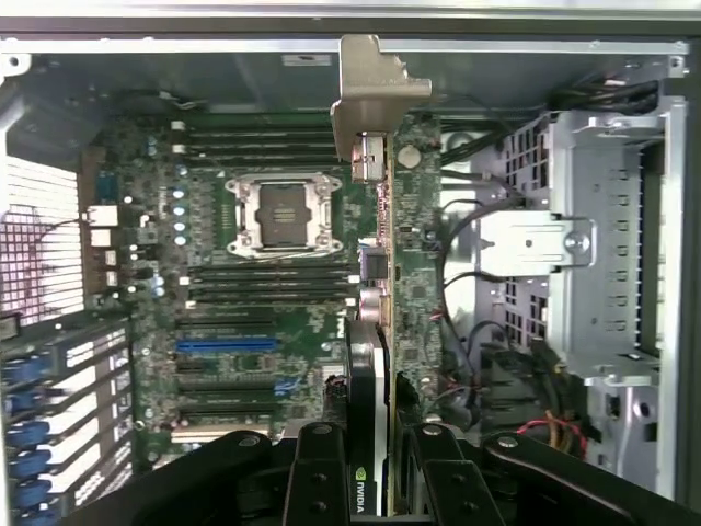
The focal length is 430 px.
From this vantage point, how far off is the spot at (517, 391)? -> Roughly 13.1 inches.
Need the camera-distance difference: the spot at (624, 419) minus the spot at (601, 31). -> by 2.5 inches
Not the pixel distance, the real one: how far is the spot at (517, 391) from the spot at (624, 419)? -> Around 2.9 inches.
